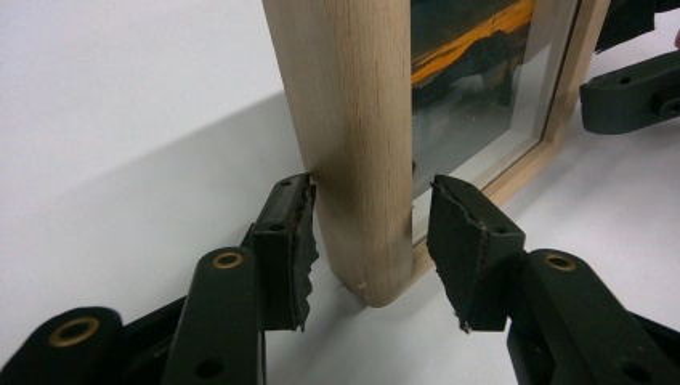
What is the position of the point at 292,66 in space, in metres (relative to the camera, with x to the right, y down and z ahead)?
(-0.011, -0.029, 0.080)

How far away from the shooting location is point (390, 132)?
75mm

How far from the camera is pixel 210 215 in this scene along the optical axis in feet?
0.471

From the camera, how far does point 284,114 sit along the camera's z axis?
17.7 cm

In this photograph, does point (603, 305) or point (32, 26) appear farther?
point (32, 26)

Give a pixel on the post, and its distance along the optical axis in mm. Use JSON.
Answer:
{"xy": [353, 121], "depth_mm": 72}

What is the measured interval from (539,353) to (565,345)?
15 millimetres

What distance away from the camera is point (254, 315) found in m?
0.056

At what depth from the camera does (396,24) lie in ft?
0.213

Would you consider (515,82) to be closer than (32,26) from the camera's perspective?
Yes

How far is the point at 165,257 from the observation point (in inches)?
5.21

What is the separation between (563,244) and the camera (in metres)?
0.154

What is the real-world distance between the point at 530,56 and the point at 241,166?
0.123 meters

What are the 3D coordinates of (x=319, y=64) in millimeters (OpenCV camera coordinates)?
(-4, -26, 71)

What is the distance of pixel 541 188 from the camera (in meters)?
0.169

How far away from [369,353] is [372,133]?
0.277ft

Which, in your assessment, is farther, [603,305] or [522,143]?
[522,143]

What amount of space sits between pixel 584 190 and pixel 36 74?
0.280 metres
